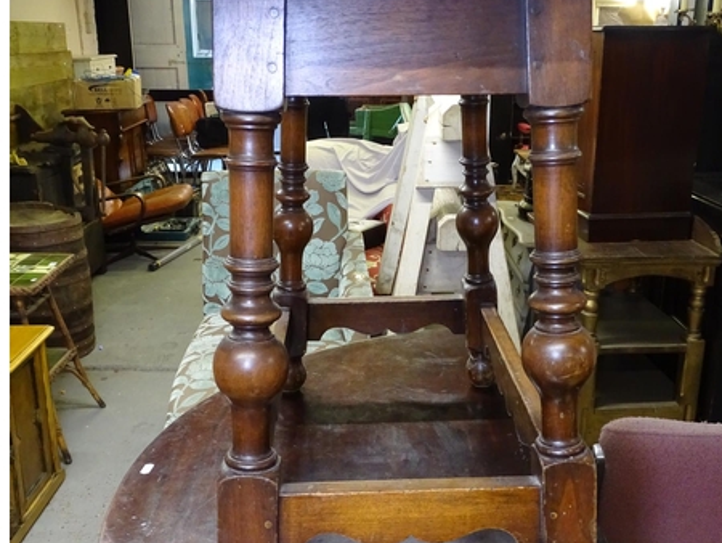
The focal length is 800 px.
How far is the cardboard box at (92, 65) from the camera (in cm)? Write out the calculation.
Opposite edges: (73, 68), (116, 65)
Real size ≈ 35.1 cm
Apparent size = sqrt((116 - 73)^2 + (68 - 65)^2) = 43 px
Depth = focal length * real size / apparent size = 800 * 35.1 / 43 = 653.0 cm
